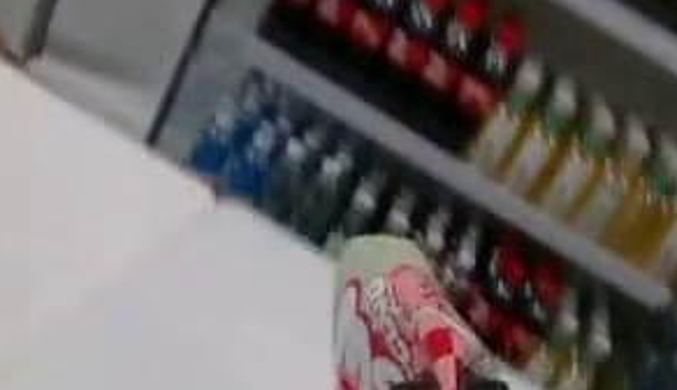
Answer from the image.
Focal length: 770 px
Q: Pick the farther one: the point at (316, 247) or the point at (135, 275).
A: point at (316, 247)
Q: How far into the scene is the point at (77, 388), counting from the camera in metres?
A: 0.41
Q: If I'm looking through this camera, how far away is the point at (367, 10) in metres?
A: 1.29
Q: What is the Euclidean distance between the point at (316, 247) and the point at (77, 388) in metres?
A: 1.02
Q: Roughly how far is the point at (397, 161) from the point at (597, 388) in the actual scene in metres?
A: 0.59
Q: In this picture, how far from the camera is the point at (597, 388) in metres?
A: 1.38
